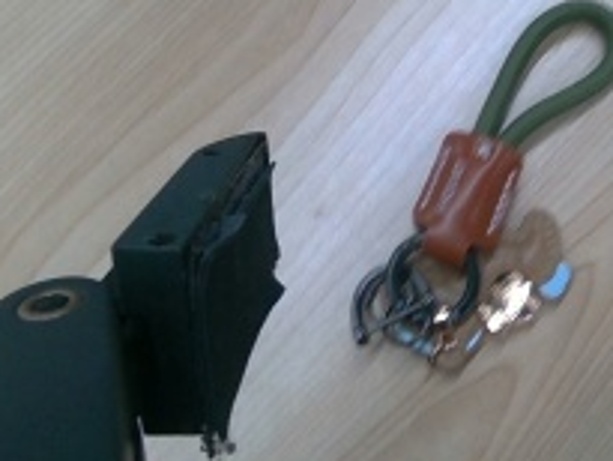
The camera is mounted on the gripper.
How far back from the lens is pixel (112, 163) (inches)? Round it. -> 9 in
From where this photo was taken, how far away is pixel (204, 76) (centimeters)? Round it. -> 23 cm
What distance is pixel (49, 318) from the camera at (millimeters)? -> 78 mm
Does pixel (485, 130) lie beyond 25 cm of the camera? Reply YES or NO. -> NO
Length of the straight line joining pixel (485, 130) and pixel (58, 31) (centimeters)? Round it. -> 15 cm
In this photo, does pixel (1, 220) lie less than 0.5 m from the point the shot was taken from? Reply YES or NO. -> YES
